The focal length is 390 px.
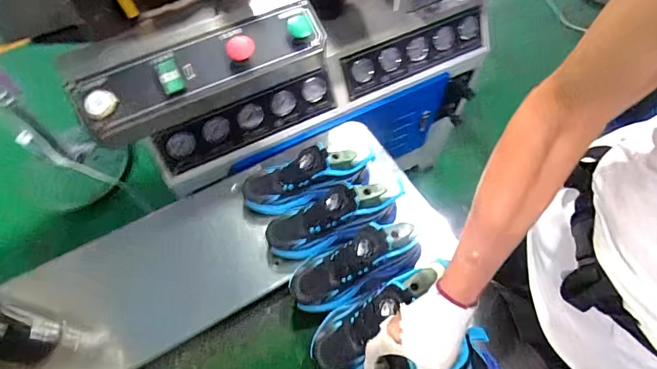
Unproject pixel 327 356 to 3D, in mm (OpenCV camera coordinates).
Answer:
(-2, 248, 574)

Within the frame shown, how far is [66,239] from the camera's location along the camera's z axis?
150.9cm

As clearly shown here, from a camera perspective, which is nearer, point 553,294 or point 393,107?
point 553,294

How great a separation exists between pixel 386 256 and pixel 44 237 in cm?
146.5

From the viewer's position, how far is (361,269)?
23.78 inches

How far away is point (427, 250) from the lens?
32.38 inches

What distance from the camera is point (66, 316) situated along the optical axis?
0.670 metres

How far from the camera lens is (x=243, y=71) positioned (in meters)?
0.636

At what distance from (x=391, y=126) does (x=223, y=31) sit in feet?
1.940

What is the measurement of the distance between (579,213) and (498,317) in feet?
0.819

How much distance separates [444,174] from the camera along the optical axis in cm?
163.4

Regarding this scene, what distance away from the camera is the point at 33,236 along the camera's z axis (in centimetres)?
144.7

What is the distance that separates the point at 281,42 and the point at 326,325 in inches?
18.56

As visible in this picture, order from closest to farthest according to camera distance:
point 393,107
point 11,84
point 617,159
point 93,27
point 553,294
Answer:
point 617,159, point 553,294, point 93,27, point 393,107, point 11,84

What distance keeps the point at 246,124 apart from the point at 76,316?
0.486m

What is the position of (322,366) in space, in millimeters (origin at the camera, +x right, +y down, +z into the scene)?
(-10, 263, 573)

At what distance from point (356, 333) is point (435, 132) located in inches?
35.96

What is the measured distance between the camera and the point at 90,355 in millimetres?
686

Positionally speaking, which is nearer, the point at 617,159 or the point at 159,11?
the point at 617,159

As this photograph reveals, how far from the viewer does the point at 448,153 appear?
165.0 cm

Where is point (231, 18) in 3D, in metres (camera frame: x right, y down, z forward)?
(-0.165, -0.283, 0.659)

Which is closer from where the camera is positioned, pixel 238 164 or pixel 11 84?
pixel 238 164

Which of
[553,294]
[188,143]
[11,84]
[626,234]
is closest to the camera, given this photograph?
[626,234]
